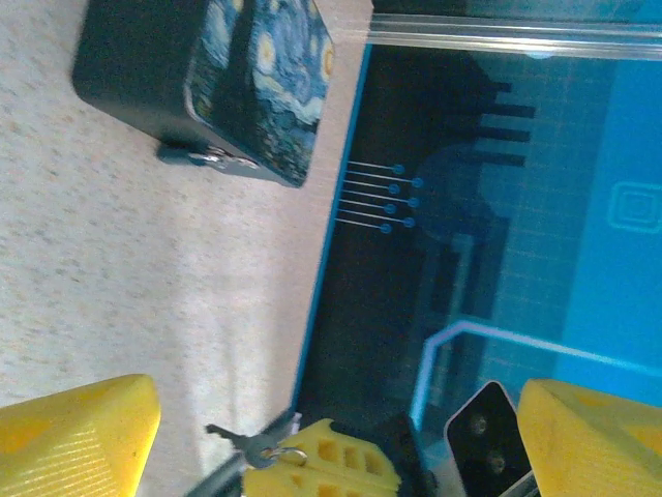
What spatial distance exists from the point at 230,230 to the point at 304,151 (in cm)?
11.3

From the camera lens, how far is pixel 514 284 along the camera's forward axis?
0.673 m

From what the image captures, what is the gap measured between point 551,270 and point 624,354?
6.43 inches

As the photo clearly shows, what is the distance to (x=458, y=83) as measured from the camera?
28.52 inches

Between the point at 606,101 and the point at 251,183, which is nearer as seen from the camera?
the point at 251,183

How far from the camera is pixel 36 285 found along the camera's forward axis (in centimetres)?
21.1

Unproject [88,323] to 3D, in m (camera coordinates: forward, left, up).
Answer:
(0.249, 0.151, -0.047)

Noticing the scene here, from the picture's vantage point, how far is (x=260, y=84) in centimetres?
24.4

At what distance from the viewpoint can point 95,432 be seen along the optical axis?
0.071 metres

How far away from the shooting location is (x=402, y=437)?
209 millimetres

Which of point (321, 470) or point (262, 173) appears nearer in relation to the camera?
point (321, 470)

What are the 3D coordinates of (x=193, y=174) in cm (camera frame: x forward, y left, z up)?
(32.0, 10.9, 5.9)

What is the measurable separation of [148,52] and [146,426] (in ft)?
0.576

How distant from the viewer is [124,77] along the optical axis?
197 mm

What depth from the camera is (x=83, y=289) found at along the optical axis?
240 mm

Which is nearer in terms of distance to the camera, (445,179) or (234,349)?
(234,349)

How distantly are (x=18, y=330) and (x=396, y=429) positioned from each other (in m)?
0.205
